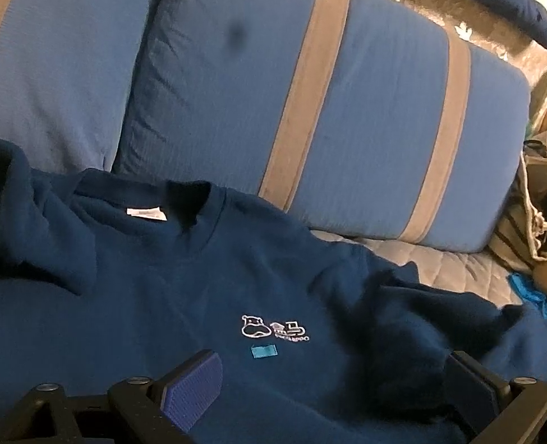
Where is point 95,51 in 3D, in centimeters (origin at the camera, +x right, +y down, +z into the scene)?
(-19.6, -18.4, 39.1)

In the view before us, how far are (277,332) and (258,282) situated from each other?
0.062 m

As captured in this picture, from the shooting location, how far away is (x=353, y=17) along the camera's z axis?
1.527 ft

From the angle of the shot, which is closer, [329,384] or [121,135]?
[329,384]

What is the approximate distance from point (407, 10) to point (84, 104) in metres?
0.429

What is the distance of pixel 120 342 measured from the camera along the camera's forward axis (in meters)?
0.273

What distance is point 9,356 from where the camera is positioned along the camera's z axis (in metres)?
0.223

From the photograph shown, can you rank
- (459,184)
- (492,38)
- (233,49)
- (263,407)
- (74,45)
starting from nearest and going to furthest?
(263,407) → (74,45) → (233,49) → (459,184) → (492,38)

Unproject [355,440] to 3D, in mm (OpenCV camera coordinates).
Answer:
(53, 151, 252)

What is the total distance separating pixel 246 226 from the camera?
1.442 ft

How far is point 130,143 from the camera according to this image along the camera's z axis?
44.4cm

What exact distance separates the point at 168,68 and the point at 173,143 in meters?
0.084

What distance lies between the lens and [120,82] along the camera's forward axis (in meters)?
0.419

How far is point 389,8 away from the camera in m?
0.486

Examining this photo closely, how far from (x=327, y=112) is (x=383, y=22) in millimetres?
150

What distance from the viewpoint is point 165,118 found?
43.7cm

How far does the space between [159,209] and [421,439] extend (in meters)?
0.334

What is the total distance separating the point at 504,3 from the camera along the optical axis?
0.547m

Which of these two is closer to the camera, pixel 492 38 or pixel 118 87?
pixel 118 87

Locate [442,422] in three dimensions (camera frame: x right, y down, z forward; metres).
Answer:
(0.130, 0.157, 0.278)

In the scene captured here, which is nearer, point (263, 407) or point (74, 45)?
point (263, 407)

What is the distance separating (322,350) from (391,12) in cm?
43.2

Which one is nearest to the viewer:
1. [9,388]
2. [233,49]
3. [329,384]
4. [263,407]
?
[9,388]
